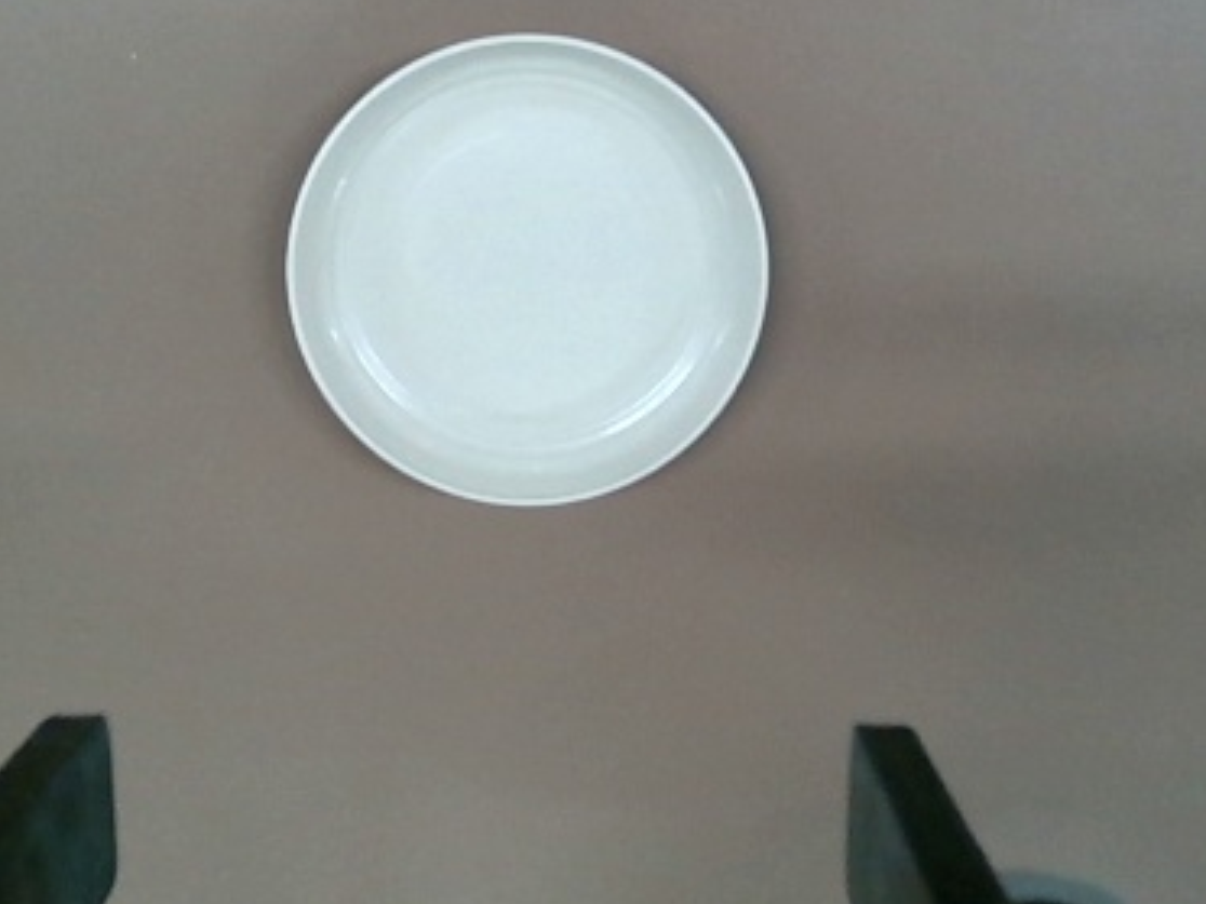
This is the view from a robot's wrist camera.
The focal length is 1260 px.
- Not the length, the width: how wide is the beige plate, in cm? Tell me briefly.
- The beige plate: about 19.9 centimeters.
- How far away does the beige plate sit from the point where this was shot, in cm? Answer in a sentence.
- It's 53.8 centimeters away.
